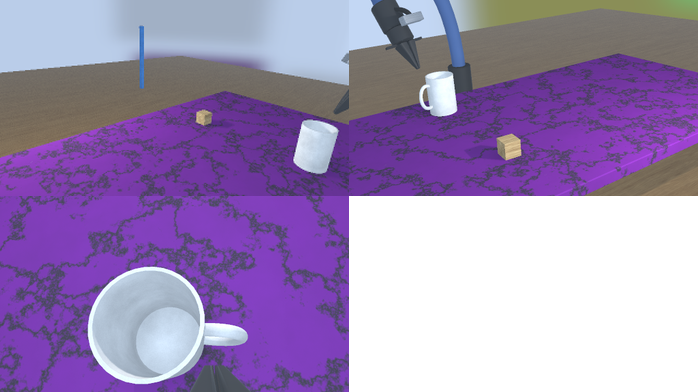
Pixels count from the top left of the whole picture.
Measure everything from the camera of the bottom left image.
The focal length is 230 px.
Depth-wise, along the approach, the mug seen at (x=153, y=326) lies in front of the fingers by 14.2 cm.
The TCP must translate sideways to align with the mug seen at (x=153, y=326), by 5.7 cm to the left.
